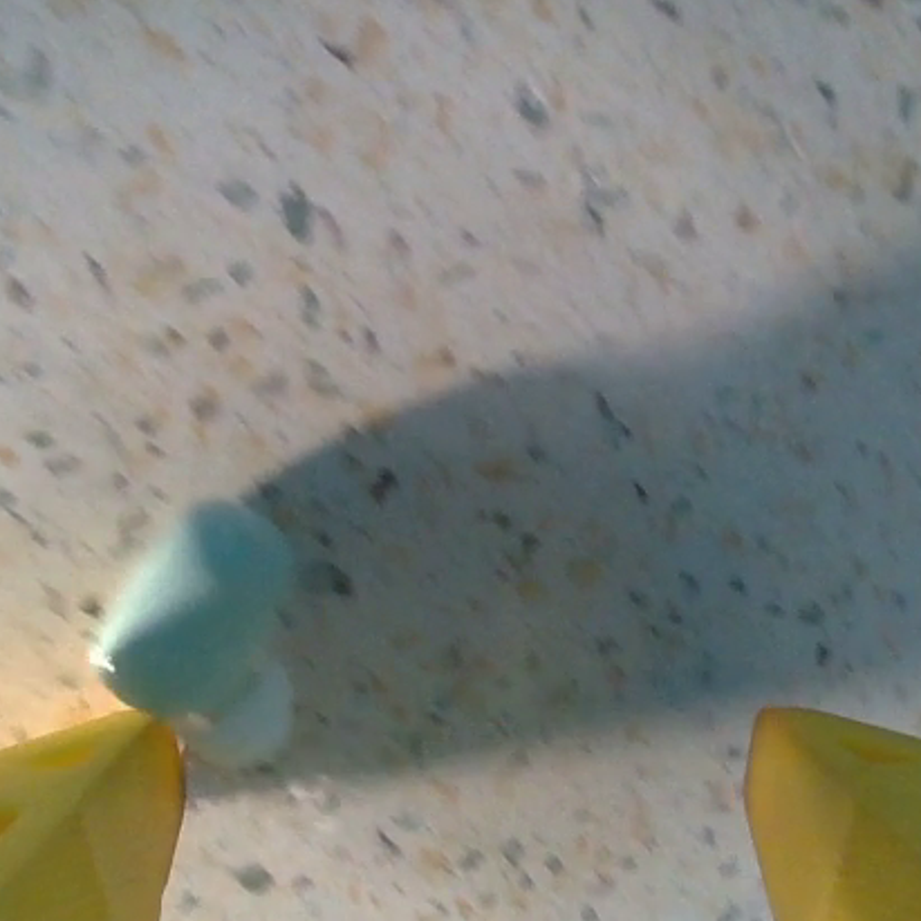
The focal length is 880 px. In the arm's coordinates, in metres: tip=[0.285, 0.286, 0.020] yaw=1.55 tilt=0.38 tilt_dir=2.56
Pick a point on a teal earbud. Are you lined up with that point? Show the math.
Teal earbud: pixel (198, 612)
Where the gripper would land: (449, 722)
Offset right in the image ≈ -0.026 m
Offset up in the image ≈ 0.018 m
Image right, in the arm's axes = (cos(yaw), sin(yaw)) = (cos(1.55), sin(1.55)) = (0.021, 1.000)
Image up, in the arm's axes = (-sin(yaw), cos(yaw)) = (-1.000, 0.021)
Move = offset right · image right + offset up · image up = -0.026 · (0.021, 1.000) + 0.018 · (-1.000, 0.021) = (-0.019, -0.026) m
Goal = tip + move = (0.285, 0.286) + (-0.019, -0.026) = (0.266, 0.260) m
Distance to move = √((-0.019)² + (-0.026)²) = 0.032 m
Lined up (within 0.02 m)? 0.032 ≥ 0.02, so no
